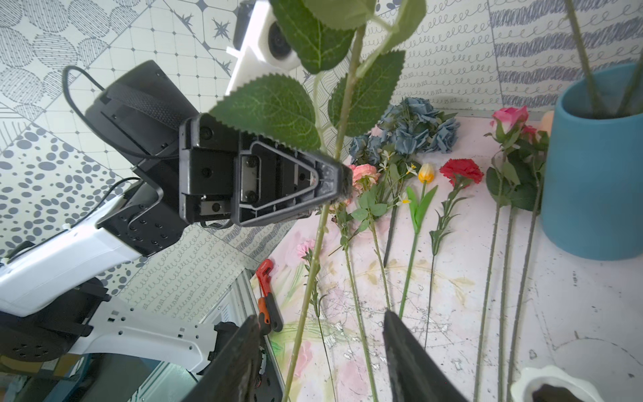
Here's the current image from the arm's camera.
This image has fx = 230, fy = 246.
From the camera's view, which way should the red carnation at (x=465, y=168) not be slid if it is meant to get closer to the stem at (x=351, y=80) sideways: left or right? -> right
To grab the white vase at (x=534, y=377), should the gripper move toward the right or left side of the image? -> right
Measuring the white vase at (x=534, y=377)'s sideways offset from the gripper along the camera's right-to-left axis, is it positive or negative? -> negative
Should the camera pan right to bring the red carnation at (x=465, y=168) to the centre of the shot? -> yes
Reading the image line by line, starting at the top like a page of text, which of the white vase at (x=534, y=377) or the red carnation at (x=465, y=168) comes earlier? -> the red carnation
For the white vase at (x=534, y=377) and the stem at (x=351, y=80) to be equally far from the camera by moving only the stem at (x=351, y=80), should the stem at (x=351, y=80) go toward the camera or away from the camera? -> away from the camera
